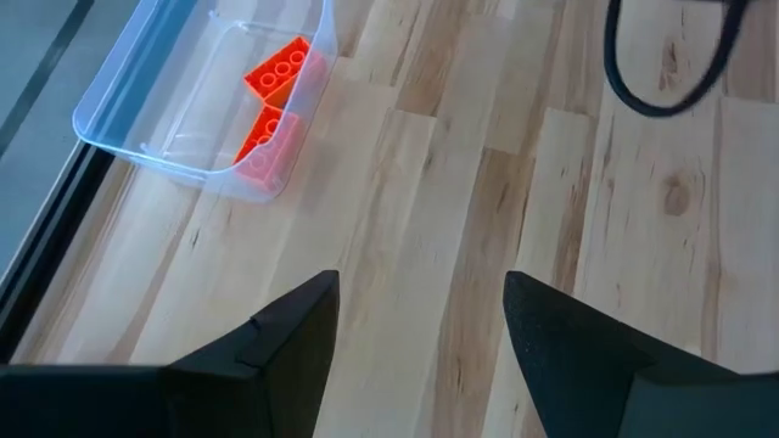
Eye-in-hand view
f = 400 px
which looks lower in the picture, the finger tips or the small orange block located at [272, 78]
the finger tips
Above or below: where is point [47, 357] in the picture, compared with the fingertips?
below
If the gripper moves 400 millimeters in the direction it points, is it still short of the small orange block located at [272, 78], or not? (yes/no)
no
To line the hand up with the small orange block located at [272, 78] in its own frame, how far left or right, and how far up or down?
0.114 meters left, 0.057 meters up
